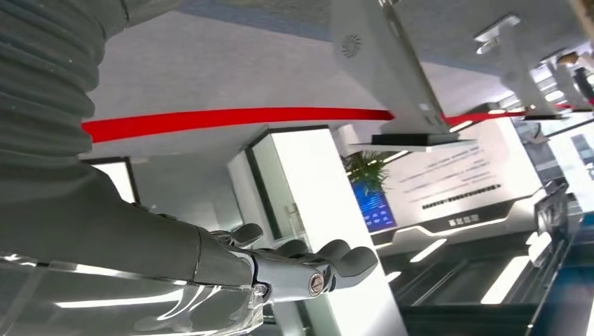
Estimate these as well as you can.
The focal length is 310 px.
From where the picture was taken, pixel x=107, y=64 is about 1.709 m away.
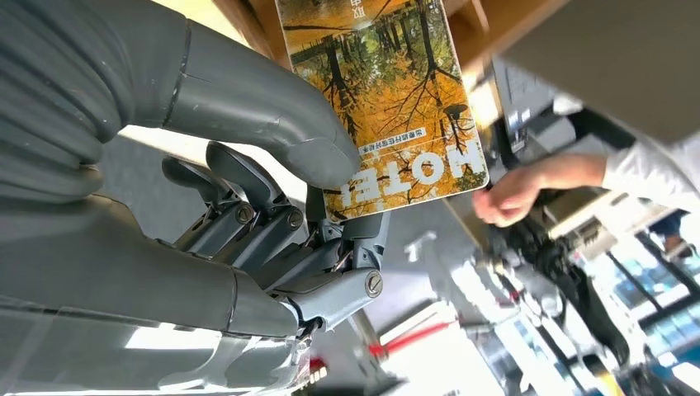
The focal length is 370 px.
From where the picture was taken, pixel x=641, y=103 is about 0.253 m away.
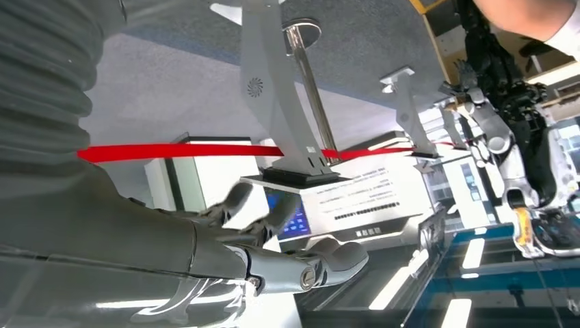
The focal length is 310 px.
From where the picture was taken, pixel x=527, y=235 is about 1.576 m away.
